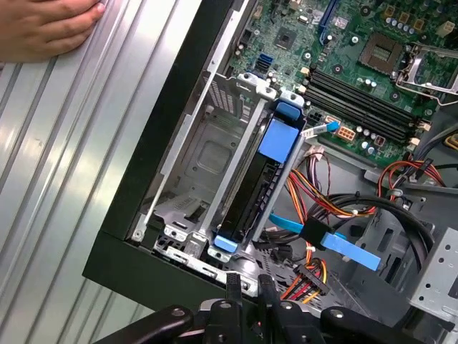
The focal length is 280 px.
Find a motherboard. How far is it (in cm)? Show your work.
Position in the image: (338, 53)
Edges: (252, 14), (442, 95)
Size in the image = sqrt((442 - 252)^2 + (95 - 14)^2) = 207 px
Actual size ≈ 23.8 cm
Distance from the camera = focal length * actual size / size in the image = 280 * 23.8 / 207 = 32.2 cm
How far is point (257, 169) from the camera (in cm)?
20.7
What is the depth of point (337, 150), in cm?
34.7
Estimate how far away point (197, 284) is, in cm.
19.1
